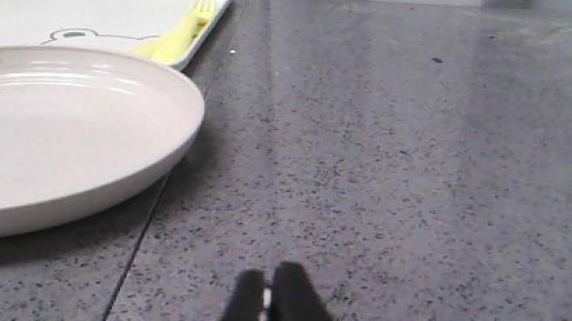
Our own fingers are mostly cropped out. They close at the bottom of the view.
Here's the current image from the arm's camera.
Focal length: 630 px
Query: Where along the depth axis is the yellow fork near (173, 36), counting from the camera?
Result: 0.493 metres.
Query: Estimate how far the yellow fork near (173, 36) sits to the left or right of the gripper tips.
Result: Close to 0.078 metres left.
